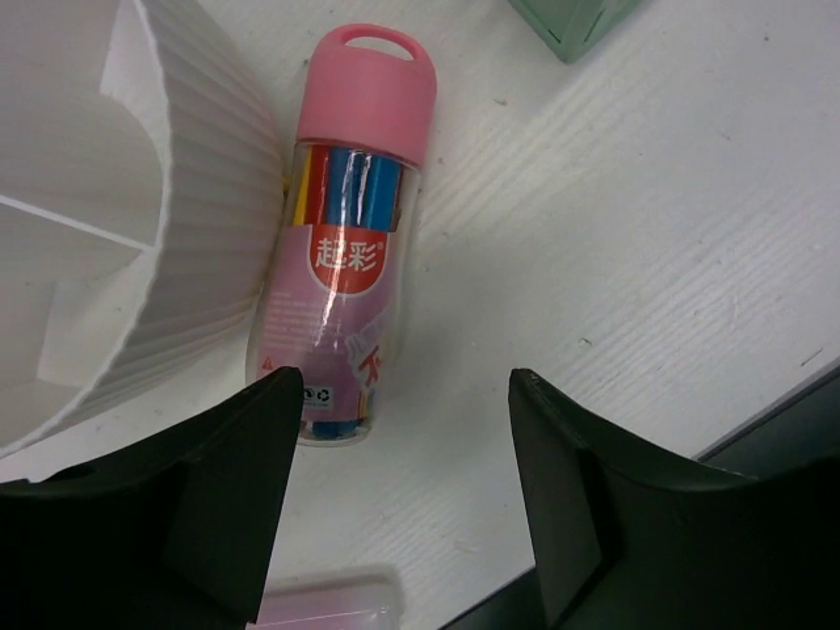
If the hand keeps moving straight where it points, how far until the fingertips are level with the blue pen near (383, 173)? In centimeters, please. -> 5.0 centimeters
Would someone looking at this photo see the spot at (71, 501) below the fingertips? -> yes
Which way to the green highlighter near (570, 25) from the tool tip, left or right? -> right
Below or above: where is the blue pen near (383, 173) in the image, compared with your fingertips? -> above
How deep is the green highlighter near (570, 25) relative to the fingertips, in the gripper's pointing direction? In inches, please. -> 3.5 inches
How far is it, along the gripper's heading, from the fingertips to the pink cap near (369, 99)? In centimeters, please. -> 6.2 centimeters
